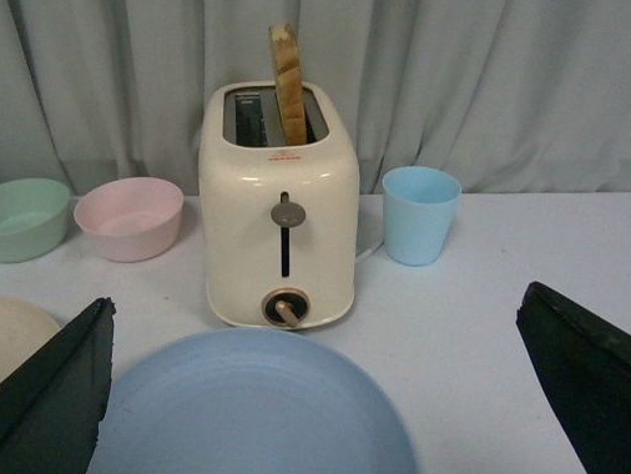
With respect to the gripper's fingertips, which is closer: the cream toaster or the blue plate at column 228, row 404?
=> the cream toaster
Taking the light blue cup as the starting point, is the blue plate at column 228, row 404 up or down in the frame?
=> down
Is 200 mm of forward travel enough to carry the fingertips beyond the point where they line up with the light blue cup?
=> nope
